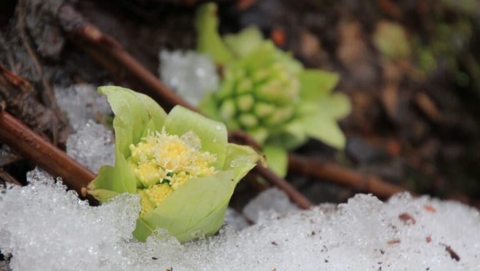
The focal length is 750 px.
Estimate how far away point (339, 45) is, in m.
0.335
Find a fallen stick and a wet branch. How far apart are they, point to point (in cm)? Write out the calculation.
Fallen stick: pixel (342, 177), depth ≈ 30.0 cm
Wet branch: pixel (115, 57), depth ≈ 25.3 cm
Gap across the image ≈ 9.4 cm
Depth gap = 30.0 − 25.3 = 4.7 cm
Distance = √(gap across the image² + depth gap²) = √(9.4² + 4.7²) = 10.5 cm
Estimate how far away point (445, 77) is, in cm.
35.4
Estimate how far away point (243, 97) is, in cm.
27.7
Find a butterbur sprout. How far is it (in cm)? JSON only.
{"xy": [269, 92], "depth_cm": 27.3}
